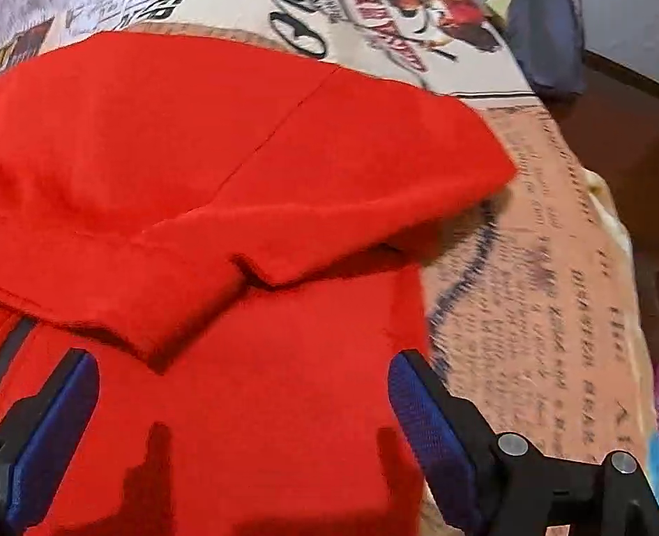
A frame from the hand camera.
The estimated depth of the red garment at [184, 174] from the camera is 23.9cm.
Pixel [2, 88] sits 27.9cm from the camera.
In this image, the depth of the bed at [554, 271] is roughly 25.0cm.
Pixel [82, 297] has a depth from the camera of 16.5cm.
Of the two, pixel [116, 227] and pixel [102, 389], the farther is pixel [116, 227].
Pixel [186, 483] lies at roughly 14.0cm from the camera.
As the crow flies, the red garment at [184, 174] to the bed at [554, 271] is 24.0cm.
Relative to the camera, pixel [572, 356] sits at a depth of 22.0cm.
